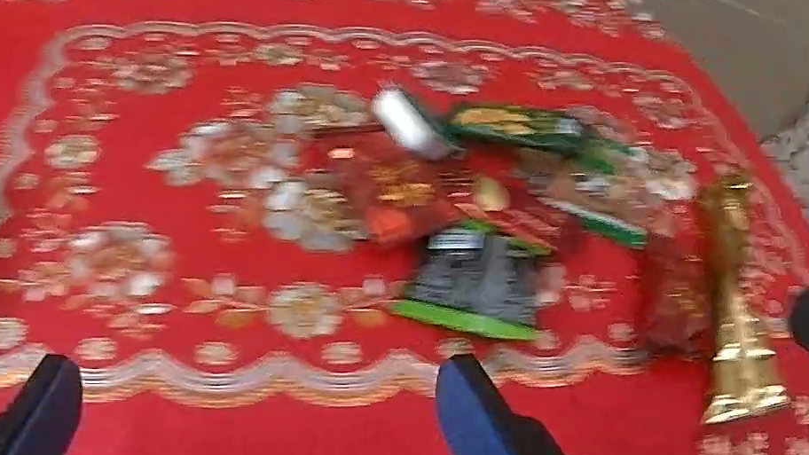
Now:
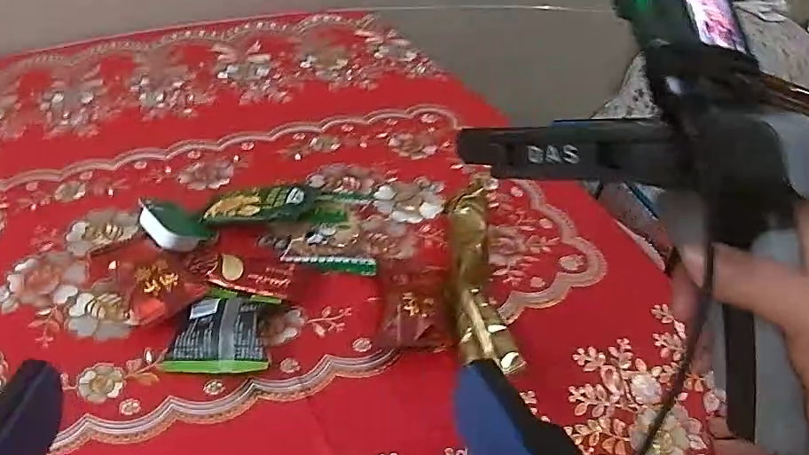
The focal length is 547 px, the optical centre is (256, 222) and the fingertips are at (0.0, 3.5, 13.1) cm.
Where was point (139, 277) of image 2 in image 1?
[378, 177]
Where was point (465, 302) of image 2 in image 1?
[732, 311]
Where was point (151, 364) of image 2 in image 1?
[379, 298]
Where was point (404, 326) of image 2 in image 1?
[670, 322]
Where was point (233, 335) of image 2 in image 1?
[500, 285]
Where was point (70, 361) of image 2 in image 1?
[263, 270]
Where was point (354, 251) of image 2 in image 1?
[619, 213]
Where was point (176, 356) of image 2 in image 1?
[417, 296]
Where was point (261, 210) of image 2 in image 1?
[531, 133]
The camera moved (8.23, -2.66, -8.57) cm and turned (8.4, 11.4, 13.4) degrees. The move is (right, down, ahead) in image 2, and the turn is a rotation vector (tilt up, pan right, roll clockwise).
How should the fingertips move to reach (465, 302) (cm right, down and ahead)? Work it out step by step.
Match in image 1: (732, 311)
Lens distortion: too large to triangulate
Estimated depth: about 33.1 cm
Right of the camera: about 13.4 cm
Down from the camera: about 5.2 cm
Offset = (right, down, depth) - fingertips = (13.4, 5.2, 33.1) - (0.0, 3.5, 13.1) = (13.4, 1.7, 20.0) cm
Between the fingers? no
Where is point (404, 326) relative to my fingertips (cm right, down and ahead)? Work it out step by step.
Match in image 1: (670, 322)
Lens distortion: too large to triangulate
Estimated depth: about 32.8 cm
Right of the camera: about 9.2 cm
Down from the camera: about 6.5 cm
Offset = (right, down, depth) - fingertips = (9.2, 6.5, 32.8) - (0.0, 3.5, 13.1) = (9.2, 3.0, 19.7) cm
Between the fingers? no
